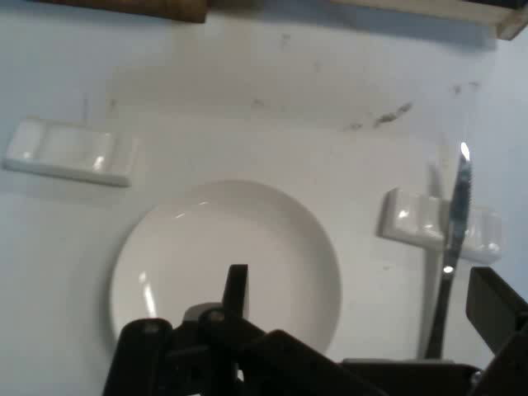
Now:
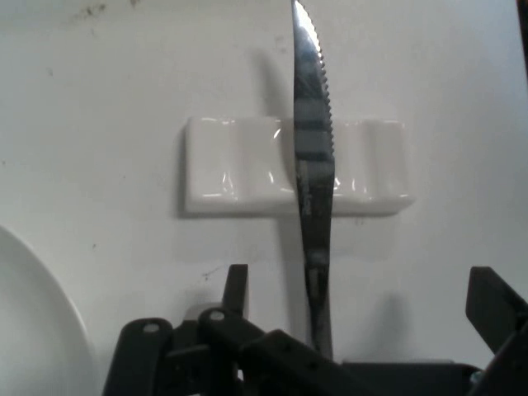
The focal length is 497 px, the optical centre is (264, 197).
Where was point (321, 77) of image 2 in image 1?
[469, 183]
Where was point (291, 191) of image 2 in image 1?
[441, 236]
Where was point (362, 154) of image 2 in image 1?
[480, 227]
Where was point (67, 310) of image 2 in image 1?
[330, 262]
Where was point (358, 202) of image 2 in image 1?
[474, 250]
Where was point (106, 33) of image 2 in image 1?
[358, 138]
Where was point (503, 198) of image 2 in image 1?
out of view
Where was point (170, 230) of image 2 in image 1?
[372, 241]
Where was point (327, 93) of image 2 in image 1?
[470, 192]
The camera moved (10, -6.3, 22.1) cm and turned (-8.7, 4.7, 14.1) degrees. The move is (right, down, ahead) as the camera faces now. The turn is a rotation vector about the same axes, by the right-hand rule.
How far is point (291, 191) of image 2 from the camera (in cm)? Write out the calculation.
Same point in image 1: (441, 236)
Lens distortion: small
Without the rotation = (441, 236) rotated by (8.7, -4.7, -14.1) degrees = (392, 123)
Parallax in x = 392 - 291 = 101 px
Pixels from centre = 392 - 264 = 128 px
Depth = (focal length × move right - pixels from centre × move ahead) / parallax = (497 × 10 - 128 × 22.1) / 101 = (4970 - 2828.8) / 101 = 2141.2 / 101 = 21.2 cm
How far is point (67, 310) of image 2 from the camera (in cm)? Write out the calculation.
Same point in image 1: (330, 262)
Lens distortion: small
Without the rotation = (330, 262) rotated by (8.7, -4.7, -14.1) degrees = (293, 174)
Parallax in x = 293 - 67 = 226 px
Pixels from centre = 293 - 264 = 29 px
Depth = (focal length × move right - pixels from centre × move ahead) / parallax = (497 × 10 - 29 × 22.1) / 226 = (4970 - 640.9) / 226 = 4329.1 / 226 = 19.2 cm
